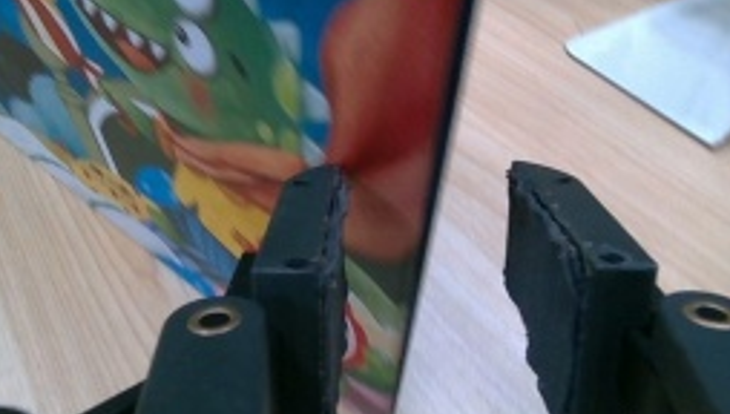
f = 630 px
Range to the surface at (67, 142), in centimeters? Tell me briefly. The camera sees the surface at (67, 142) at a depth of 19.3 centimeters.
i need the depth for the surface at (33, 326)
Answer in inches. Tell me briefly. Seen from the camera, the surface at (33, 326) lies at a depth of 6.9 inches.
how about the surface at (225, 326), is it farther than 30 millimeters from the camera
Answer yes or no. yes
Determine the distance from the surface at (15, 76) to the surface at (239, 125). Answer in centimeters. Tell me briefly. Straight-line distance, the surface at (15, 76) to the surface at (239, 125): 10.8 centimeters.
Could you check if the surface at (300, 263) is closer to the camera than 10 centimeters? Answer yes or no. yes
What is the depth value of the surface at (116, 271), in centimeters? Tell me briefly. Relative to the camera, the surface at (116, 271) sits at a depth of 18.9 centimeters.
